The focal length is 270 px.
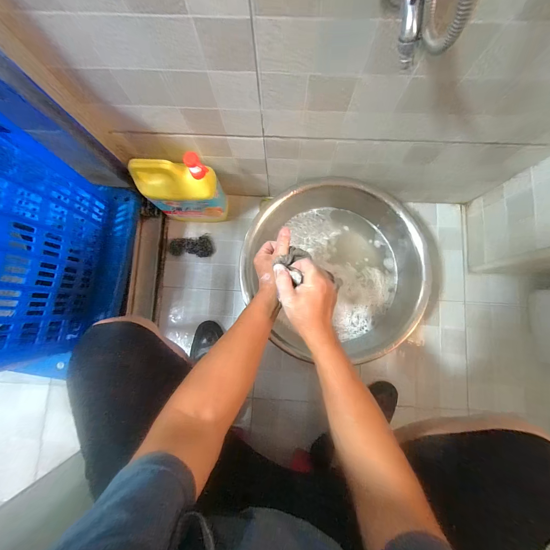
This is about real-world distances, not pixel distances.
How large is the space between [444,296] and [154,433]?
801mm

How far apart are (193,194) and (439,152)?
1.786ft

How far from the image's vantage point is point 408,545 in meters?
0.269

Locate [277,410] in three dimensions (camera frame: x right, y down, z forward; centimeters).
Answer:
(0.6, 38.7, 76.1)

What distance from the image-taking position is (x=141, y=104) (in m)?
0.484

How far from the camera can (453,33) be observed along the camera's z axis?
0.738 ft

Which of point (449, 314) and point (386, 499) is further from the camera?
point (449, 314)

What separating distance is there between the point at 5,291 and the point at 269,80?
52.3 centimetres

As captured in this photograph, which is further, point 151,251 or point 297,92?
point 151,251

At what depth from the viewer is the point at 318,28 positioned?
1.099 feet

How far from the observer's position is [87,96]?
490 mm

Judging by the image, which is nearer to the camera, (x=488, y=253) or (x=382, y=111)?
(x=382, y=111)

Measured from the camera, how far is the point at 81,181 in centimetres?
55.8

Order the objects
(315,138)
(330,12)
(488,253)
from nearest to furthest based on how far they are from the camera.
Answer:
(330,12) → (315,138) → (488,253)

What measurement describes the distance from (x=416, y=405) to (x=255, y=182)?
29.75 inches

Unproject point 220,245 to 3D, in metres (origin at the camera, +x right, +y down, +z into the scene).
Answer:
(-0.165, -0.089, 0.814)

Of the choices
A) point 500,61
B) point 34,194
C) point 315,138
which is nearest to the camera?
point 500,61

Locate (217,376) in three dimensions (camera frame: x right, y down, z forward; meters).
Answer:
(-0.082, 0.143, 0.378)

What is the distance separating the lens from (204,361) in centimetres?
38.9

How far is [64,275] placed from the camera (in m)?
0.520

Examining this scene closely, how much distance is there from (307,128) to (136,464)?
57.9 cm

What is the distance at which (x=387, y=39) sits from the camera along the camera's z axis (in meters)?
0.335

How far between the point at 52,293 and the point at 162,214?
0.378 meters
